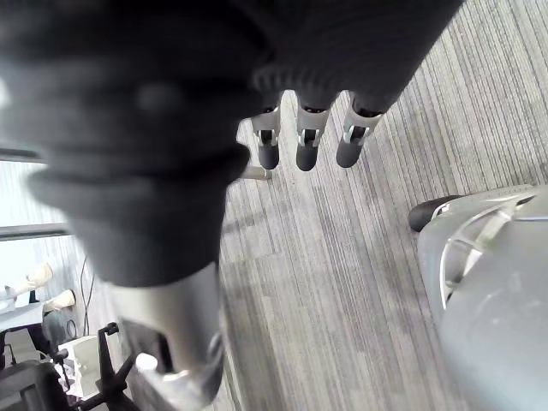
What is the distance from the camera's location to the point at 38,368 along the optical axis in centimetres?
80.0

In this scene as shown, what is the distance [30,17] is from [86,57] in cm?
1.1

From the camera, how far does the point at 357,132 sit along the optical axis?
153mm

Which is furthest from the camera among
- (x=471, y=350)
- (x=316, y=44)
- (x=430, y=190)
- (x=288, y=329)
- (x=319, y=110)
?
(x=288, y=329)

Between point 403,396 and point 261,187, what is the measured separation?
2.038 feet

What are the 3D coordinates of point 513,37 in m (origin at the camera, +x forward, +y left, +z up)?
(0.452, -0.443, 0.322)

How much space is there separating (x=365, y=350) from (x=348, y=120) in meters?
0.647

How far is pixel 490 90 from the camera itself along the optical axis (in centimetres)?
47.8

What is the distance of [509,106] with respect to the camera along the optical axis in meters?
0.465

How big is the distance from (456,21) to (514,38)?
0.105 meters

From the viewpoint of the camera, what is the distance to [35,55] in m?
0.041

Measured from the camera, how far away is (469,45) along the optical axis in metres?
0.488

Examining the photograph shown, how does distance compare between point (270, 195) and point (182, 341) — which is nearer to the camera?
point (182, 341)

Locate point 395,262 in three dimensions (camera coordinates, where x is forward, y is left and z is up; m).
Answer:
(0.587, -0.289, -0.105)

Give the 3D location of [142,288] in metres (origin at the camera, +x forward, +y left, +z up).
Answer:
(0.069, 0.033, -0.019)

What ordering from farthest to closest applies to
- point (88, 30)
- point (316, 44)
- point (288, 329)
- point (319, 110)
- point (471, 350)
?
point (288, 329), point (471, 350), point (319, 110), point (316, 44), point (88, 30)

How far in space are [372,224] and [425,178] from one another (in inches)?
5.74

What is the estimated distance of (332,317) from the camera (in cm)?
67.3

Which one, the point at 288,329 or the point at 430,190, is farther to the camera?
the point at 288,329

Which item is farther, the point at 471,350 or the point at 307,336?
the point at 307,336

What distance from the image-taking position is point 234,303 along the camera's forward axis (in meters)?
0.857

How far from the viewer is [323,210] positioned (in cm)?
67.4

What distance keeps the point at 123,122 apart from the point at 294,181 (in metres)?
0.679
